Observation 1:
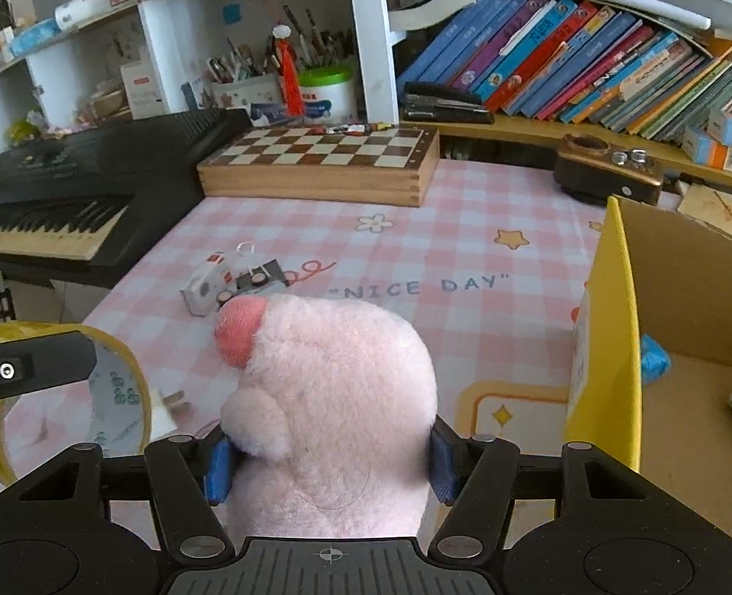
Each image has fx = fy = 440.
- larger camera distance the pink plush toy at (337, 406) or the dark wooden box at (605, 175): dark wooden box
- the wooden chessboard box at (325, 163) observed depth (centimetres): 48
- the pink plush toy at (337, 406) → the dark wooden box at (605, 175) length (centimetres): 46
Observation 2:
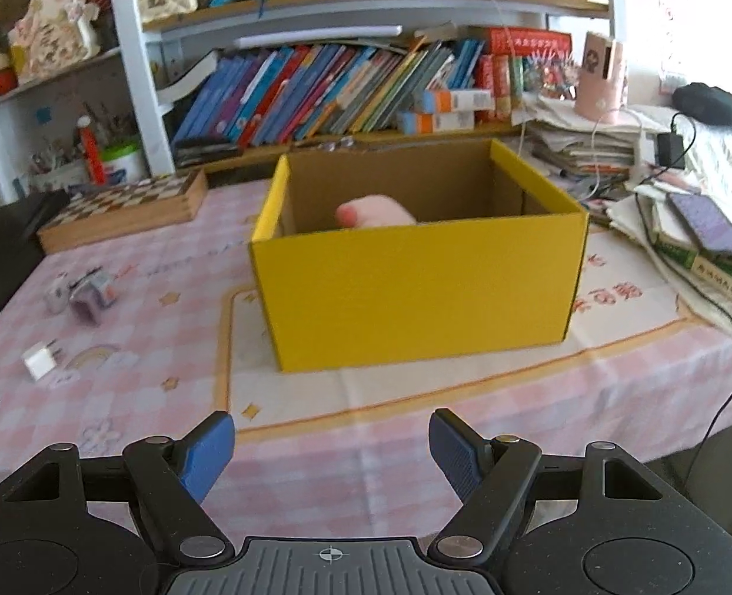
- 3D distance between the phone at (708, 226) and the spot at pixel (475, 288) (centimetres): 35
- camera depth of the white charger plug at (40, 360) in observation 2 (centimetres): 35
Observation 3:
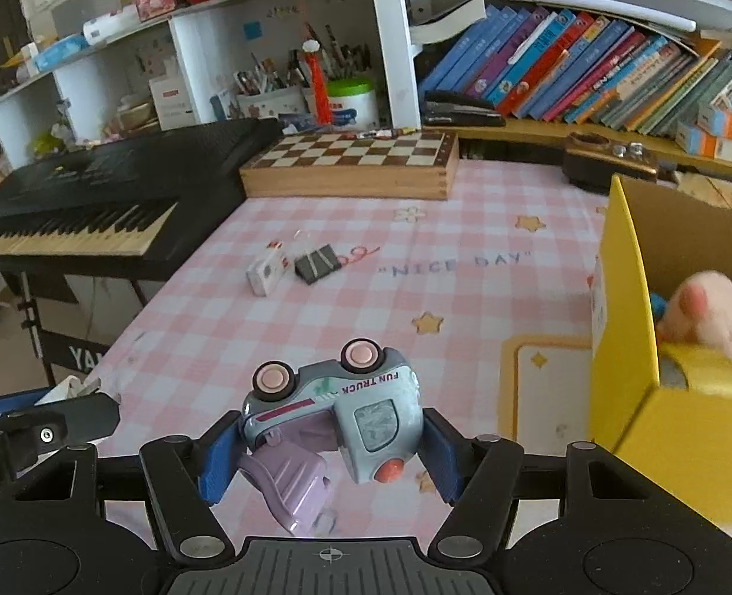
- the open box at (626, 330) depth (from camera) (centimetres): 22
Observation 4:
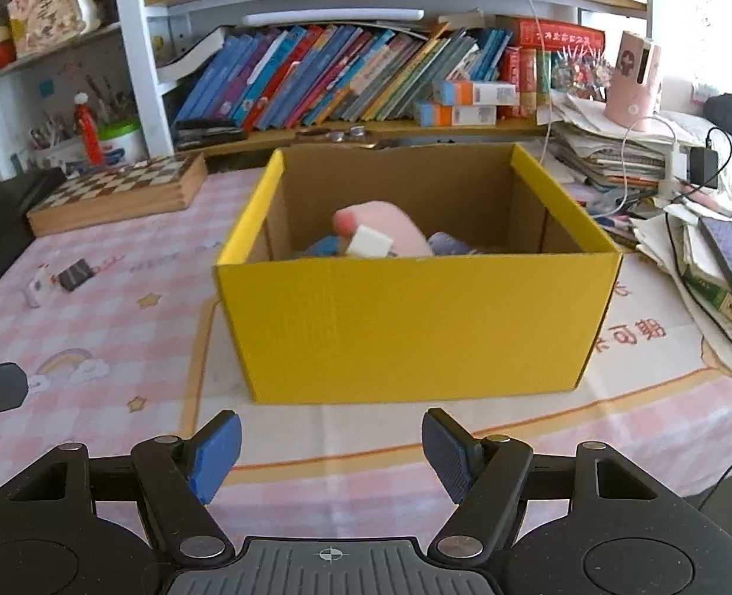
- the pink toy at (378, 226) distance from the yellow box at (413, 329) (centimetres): 13
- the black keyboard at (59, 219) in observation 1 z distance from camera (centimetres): 54
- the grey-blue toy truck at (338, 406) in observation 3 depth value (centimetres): 12
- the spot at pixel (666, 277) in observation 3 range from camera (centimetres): 32
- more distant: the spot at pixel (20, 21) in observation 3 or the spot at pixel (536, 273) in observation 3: spot at pixel (20, 21) in observation 3
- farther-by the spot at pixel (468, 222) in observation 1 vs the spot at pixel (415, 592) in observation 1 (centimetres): 40
